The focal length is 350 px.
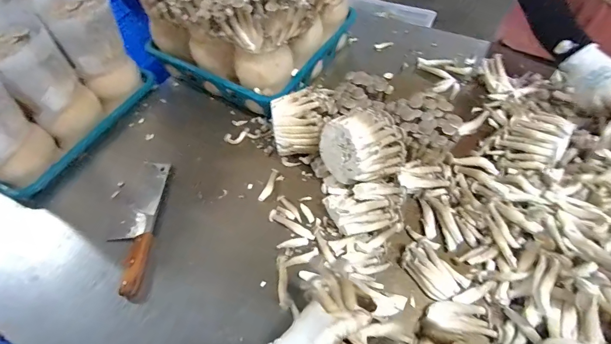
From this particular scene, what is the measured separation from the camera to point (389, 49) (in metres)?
1.01

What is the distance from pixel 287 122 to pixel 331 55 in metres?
0.35

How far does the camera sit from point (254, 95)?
2.720 feet

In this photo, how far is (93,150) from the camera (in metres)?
0.82

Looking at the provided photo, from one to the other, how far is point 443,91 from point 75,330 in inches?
37.19

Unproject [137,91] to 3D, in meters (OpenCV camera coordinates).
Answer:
(-0.442, -0.212, 0.920)

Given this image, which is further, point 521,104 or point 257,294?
point 521,104

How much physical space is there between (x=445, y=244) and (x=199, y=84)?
73.0cm

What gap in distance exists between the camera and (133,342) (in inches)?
23.11

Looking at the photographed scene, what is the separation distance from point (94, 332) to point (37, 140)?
0.43 m

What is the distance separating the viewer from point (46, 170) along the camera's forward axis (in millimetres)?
778

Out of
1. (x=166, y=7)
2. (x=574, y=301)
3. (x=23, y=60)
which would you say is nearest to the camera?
(x=574, y=301)

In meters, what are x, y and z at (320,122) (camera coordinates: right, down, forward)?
(0.029, -0.098, 0.699)

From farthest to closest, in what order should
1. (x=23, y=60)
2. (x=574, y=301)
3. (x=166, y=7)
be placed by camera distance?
(x=166, y=7) > (x=23, y=60) > (x=574, y=301)

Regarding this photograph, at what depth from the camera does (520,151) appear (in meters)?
0.72

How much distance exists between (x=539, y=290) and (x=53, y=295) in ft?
2.72

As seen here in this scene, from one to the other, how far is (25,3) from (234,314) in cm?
80.5

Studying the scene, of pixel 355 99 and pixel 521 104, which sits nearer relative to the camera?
pixel 355 99

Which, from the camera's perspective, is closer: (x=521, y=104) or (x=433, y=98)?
(x=433, y=98)

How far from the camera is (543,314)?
1.753 feet

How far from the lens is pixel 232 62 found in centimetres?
80.7

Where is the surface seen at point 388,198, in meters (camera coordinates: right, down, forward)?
(0.154, 0.050, 0.649)

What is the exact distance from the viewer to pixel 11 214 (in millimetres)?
787
